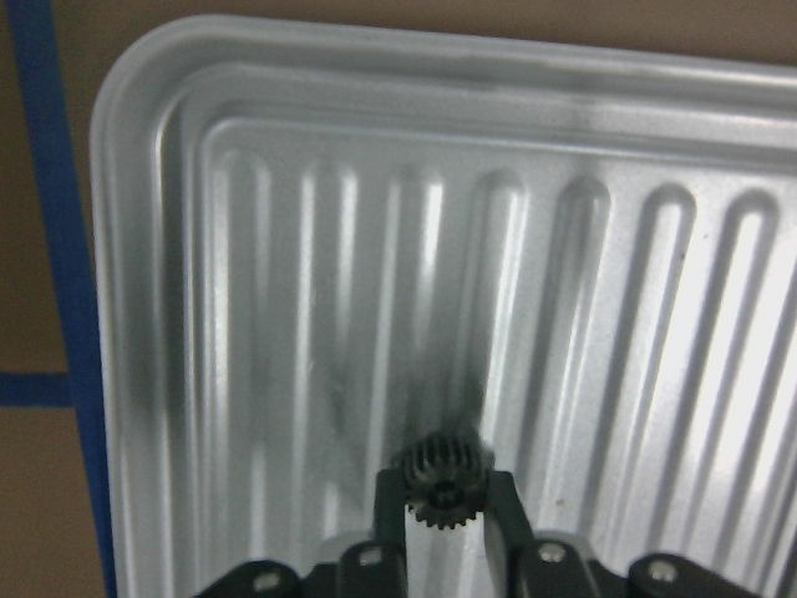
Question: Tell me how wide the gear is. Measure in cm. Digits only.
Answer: 2.0

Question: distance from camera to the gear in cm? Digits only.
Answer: 14.6

